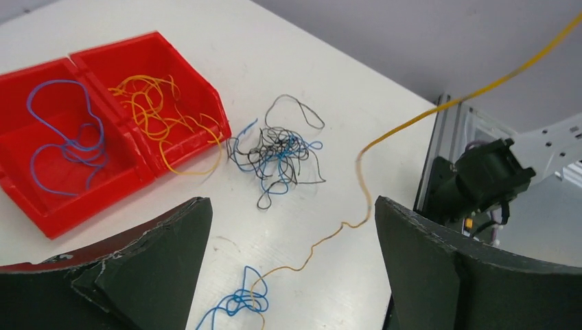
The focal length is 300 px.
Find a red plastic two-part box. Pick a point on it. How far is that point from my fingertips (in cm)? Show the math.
Where the fingertips would meet: at (291, 205), depth ≈ 14.9 cm
Red plastic two-part box: at (144, 55), depth ≈ 42.3 cm
Forward = object depth - fingertip depth = 42.3 - 14.9 = 27.4 cm
Right of the fingertips ≈ -21.4 cm
Down from the fingertips ≈ -18.0 cm
Straight-line distance = √(forward² + right² + down²) = √(27.4² + (-21.4)² + (-18.0)²) = 39.1 cm
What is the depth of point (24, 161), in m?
0.356
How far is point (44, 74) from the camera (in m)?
0.344
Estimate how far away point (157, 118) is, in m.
0.434
